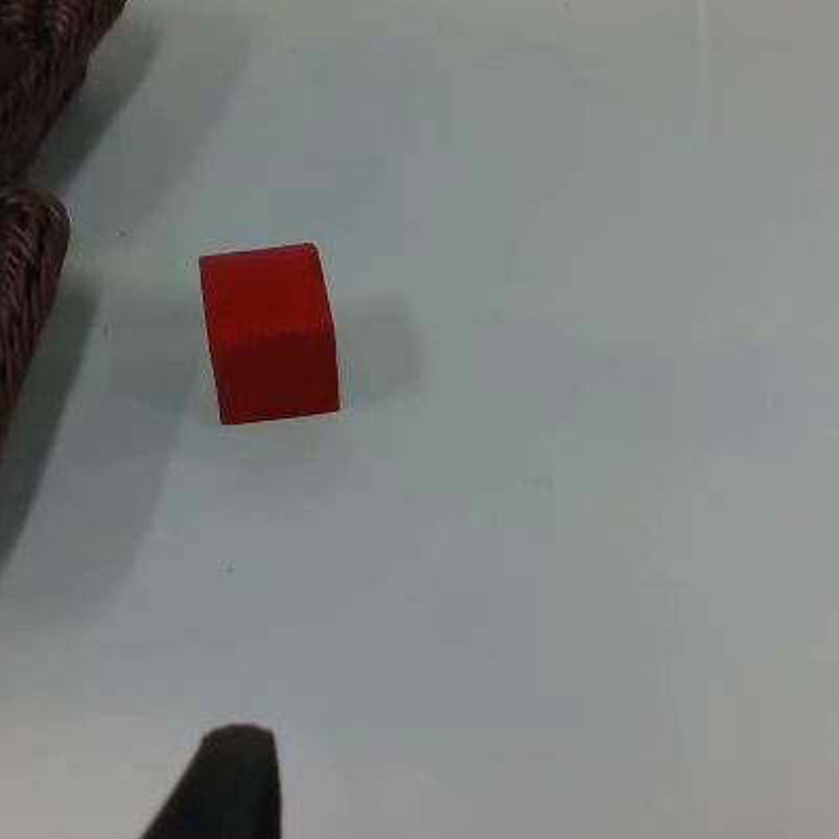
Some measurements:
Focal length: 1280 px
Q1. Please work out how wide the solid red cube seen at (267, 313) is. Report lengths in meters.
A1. 0.05

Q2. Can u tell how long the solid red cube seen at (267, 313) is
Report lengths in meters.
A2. 0.07

